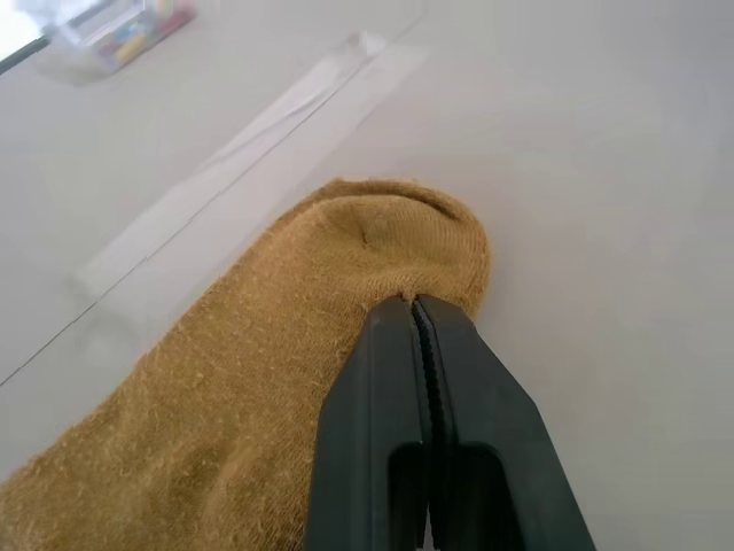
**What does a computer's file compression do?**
It makes files smaller so they take up less storage space and are quicker to send.

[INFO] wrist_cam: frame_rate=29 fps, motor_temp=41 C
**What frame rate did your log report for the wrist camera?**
29 fps

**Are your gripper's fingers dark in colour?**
Yes, they are dark

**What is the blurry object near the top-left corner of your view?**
A clear container with colourful contents

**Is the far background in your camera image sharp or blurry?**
Blurry

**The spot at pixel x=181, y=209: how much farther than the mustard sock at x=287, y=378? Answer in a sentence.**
Depth difference is 8.9 cm.

